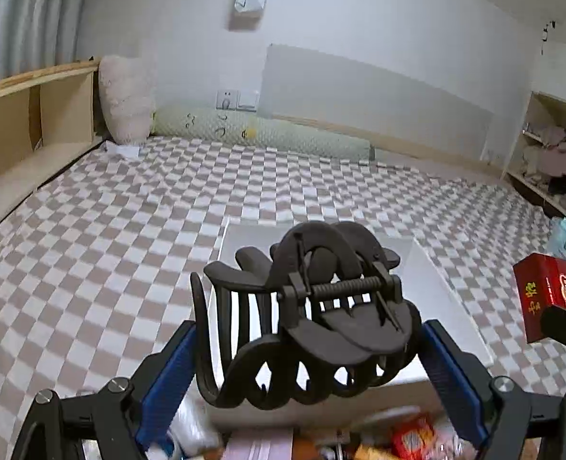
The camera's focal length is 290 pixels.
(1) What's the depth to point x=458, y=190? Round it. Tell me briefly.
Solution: Its depth is about 104 centimeters.
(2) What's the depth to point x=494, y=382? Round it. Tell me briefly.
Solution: Its depth is about 6 centimeters.
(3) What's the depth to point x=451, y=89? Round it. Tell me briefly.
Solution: Its depth is about 110 centimeters.
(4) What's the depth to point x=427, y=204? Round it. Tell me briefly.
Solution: Its depth is about 88 centimeters.
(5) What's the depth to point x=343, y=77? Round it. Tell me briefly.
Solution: Its depth is about 109 centimeters.
